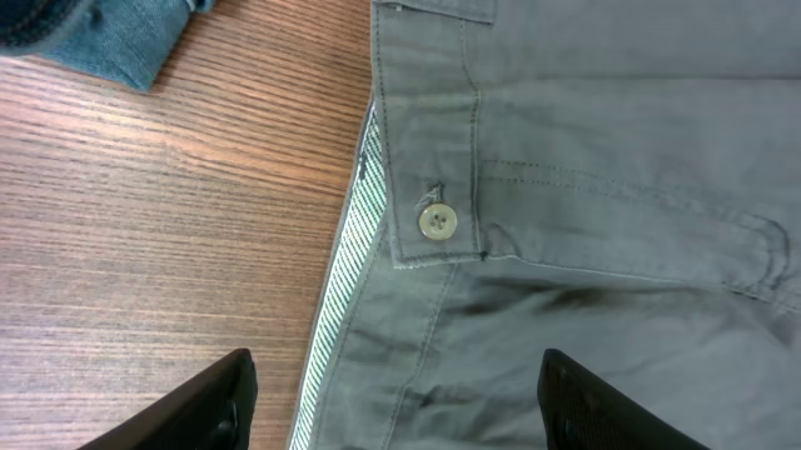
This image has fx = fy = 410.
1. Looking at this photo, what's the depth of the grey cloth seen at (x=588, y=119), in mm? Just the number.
179
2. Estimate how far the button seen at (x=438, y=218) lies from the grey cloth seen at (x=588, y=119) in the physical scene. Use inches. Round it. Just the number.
3
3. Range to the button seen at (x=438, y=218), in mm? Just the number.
167
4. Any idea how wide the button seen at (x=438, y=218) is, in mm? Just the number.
15
